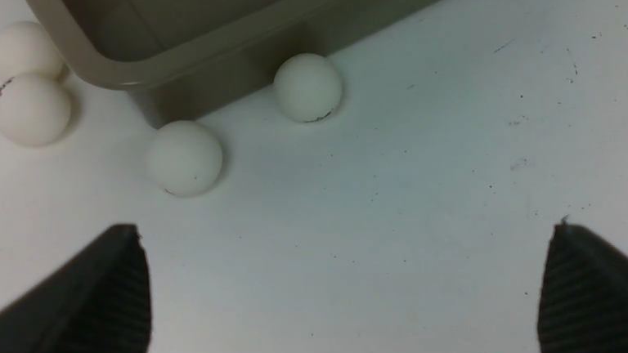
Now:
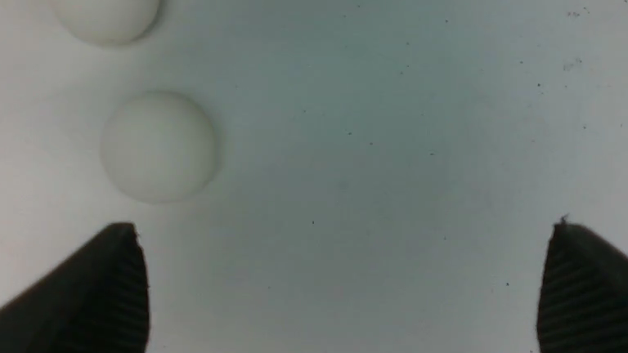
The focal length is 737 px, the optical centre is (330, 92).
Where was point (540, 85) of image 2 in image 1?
[492, 186]
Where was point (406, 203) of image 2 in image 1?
[389, 301]
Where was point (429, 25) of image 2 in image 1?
[392, 157]
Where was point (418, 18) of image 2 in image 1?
[382, 153]
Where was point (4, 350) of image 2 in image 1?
on the gripper
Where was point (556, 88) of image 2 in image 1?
[507, 186]
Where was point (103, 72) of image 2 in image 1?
hidden
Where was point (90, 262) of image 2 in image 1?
on the gripper
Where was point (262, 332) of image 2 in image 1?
out of view
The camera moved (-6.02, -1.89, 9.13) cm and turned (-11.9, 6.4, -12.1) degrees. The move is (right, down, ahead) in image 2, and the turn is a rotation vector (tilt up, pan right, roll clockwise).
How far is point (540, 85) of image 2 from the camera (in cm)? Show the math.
Match in image 1: (492, 186)
Lens distortion: small
With the camera's turn undone = (492, 186) rotated by (11.9, -6.4, 12.1) degrees = (400, 55)
Shift in x = 400 − 540 = -140 px
Pixels from centre = 400 − 330 = 70 px
Depth = (focal length × move right − pixels from centre × move ahead) ÷ shift = (737 × (-6.02) − 70 × 9.13) ÷ (-140) = (-4436.74 − 639.1) ÷ (-140) = -5075.84 ÷ (-140) = 36.3 cm
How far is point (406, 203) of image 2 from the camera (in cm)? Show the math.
Match in image 1: (389, 301)
Lens distortion: small
With the camera's turn undone = (389, 301) rotated by (11.9, -6.4, 12.1) degrees = (279, 142)
Shift in x = 279 − 406 = -127 px
Pixels from centre = 279 − 330 = -51 px
Depth = (focal length × move right − pixels from centre × move ahead) ÷ shift = (737 × (-6.02) − (-51) × 9.13) ÷ (-127) = (-4436.74 − (-465.63)) ÷ (-127) = -3971.11 ÷ (-127) = 31.3 cm
